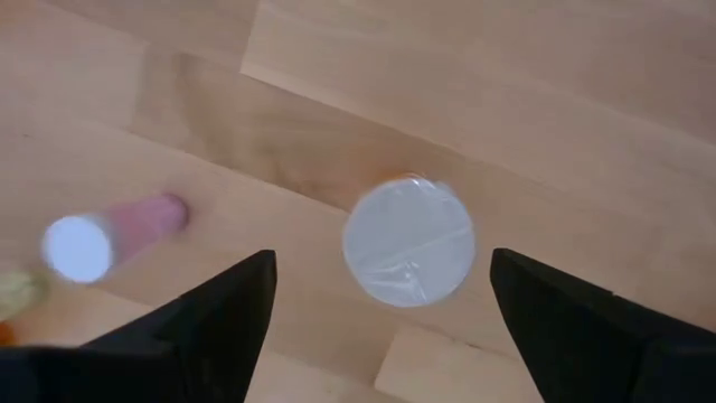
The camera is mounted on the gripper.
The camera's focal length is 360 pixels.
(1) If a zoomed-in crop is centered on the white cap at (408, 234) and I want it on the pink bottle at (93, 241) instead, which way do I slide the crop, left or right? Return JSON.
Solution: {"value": "left"}
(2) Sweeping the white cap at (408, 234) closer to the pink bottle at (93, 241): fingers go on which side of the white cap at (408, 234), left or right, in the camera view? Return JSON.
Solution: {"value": "right"}
